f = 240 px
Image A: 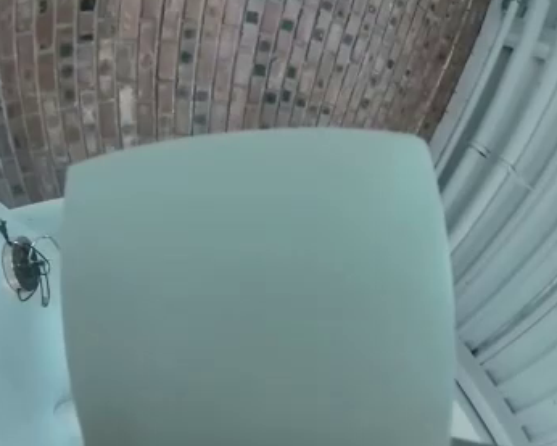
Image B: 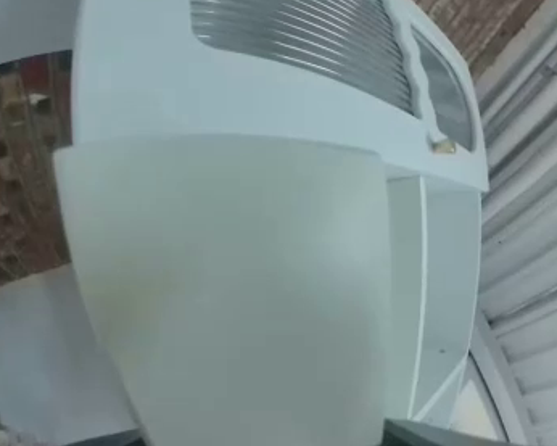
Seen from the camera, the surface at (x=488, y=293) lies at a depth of 1119 millimeters.
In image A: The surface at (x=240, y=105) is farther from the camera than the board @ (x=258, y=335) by 781 millimeters.
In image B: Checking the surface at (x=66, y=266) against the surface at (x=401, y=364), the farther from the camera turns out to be the surface at (x=66, y=266).
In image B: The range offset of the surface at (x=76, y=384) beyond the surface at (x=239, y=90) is 340 millimeters.
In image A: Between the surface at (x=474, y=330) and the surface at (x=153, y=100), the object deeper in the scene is the surface at (x=474, y=330).
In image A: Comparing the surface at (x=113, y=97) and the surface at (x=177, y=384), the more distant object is the surface at (x=113, y=97).
